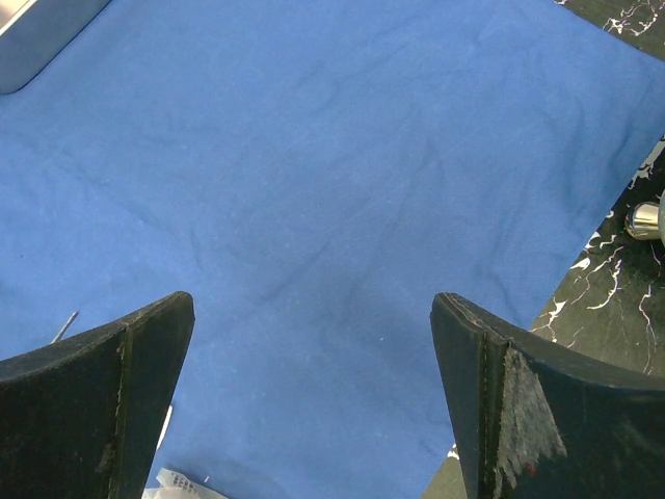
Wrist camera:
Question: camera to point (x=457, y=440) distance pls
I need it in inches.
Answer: Around 4.8 inches

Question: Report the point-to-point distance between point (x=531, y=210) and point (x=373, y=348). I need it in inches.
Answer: Around 5.6 inches

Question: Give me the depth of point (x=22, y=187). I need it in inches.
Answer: Around 11.9 inches

